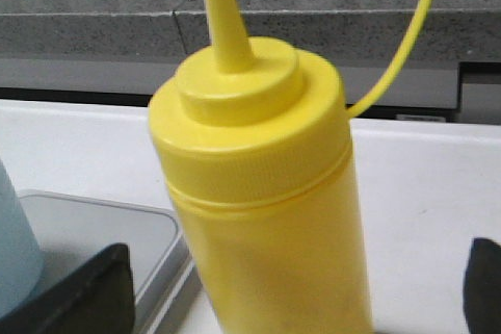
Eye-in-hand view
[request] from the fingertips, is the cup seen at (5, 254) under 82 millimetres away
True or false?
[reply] False
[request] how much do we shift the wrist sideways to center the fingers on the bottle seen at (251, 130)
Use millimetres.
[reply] About 16 millimetres left, I think.
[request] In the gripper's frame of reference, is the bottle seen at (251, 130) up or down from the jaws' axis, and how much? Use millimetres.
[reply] Move the gripper 24 millimetres up.
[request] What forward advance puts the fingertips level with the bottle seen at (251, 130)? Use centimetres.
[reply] Around 3.4 centimetres forward.
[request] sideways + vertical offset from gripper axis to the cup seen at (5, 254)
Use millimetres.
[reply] Move 145 millimetres left and 68 millimetres down.
